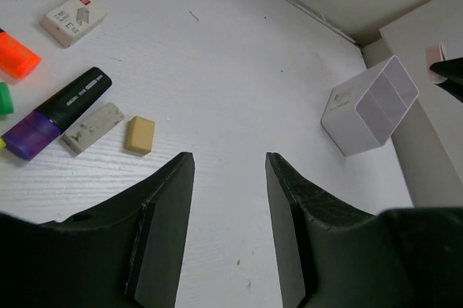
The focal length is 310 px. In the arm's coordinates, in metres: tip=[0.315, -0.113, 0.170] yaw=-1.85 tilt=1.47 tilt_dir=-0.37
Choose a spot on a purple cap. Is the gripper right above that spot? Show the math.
Purple cap: pixel (35, 132)
Where the gripper would land: (106, 221)
Gap right in the picture ≈ -0.072 m
Gap up in the picture ≈ 0.051 m
Picture right, in the arm's axes = (cos(yaw), sin(yaw)) = (cos(-1.85), sin(-1.85)) = (-0.276, -0.961)
Picture up, in the arm's axes = (-sin(yaw), cos(yaw)) = (0.961, -0.276)
Move = gap right × picture right + gap up × picture up = -0.072 × (-0.276, -0.961) + 0.051 × (0.961, -0.276) = (0.069, 0.055) m
Target = tip + move = (0.315, -0.113) + (0.069, 0.055) = (0.384, -0.058) m
Length of the move = √(0.069² + 0.055²) = 0.088 m
Lined up (within 0.02 m)? 0.088 ≥ 0.02, so no
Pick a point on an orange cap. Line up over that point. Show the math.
Orange cap: pixel (7, 53)
Where the gripper would land: (106, 221)
Gap right in the picture ≈ -0.109 m
Gap up in the picture ≈ 0.108 m
Picture right, in the arm's axes = (cos(yaw), sin(yaw)) = (cos(-1.85), sin(-1.85)) = (-0.276, -0.961)
Picture up, in the arm's axes = (-sin(yaw), cos(yaw)) = (0.961, -0.276)
Move = gap right × picture right + gap up × picture up = -0.109 × (-0.276, -0.961) + 0.108 × (0.961, -0.276) = (0.134, 0.075) m
Target = tip + move = (0.315, -0.113) + (0.134, 0.075) = (0.449, -0.038) m
Length of the move = √(0.134² + 0.075²) = 0.154 m
Lined up already (within 0.02 m)? 0.154 ≥ 0.02, so no
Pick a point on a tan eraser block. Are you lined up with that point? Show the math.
Tan eraser block: pixel (141, 128)
Where the gripper would land: (106, 221)
Gap right in the picture ≈ 0.010 m
Gap up in the picture ≈ 0.088 m
Picture right, in the arm's axes = (cos(yaw), sin(yaw)) = (cos(-1.85), sin(-1.85)) = (-0.276, -0.961)
Picture up, in the arm's axes = (-sin(yaw), cos(yaw)) = (0.961, -0.276)
Move = gap right × picture right + gap up × picture up = 0.010 × (-0.276, -0.961) + 0.088 × (0.961, -0.276) = (0.082, -0.034) m
Target = tip + move = (0.315, -0.113) + (0.082, -0.034) = (0.397, -0.147) m
Length of the move = √(0.082² + (-0.034)²) = 0.089 m
Lined up (within 0.02 m)? 0.089 ≥ 0.02, so no
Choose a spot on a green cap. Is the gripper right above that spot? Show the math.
Green cap: pixel (0, 106)
Where the gripper would land: (106, 221)
Gap right in the picture ≈ -0.098 m
Gap up in the picture ≈ 0.063 m
Picture right, in the arm's axes = (cos(yaw), sin(yaw)) = (cos(-1.85), sin(-1.85)) = (-0.276, -0.961)
Picture up, in the arm's axes = (-sin(yaw), cos(yaw)) = (0.961, -0.276)
Move = gap right × picture right + gap up × picture up = -0.098 × (-0.276, -0.961) + 0.063 × (0.961, -0.276) = (0.088, 0.077) m
Target = tip + move = (0.315, -0.113) + (0.088, 0.077) = (0.403, -0.036) m
Length of the move = √(0.088² + 0.077²) = 0.117 m
Lined up (within 0.02 m)? 0.117 ≥ 0.02, so no
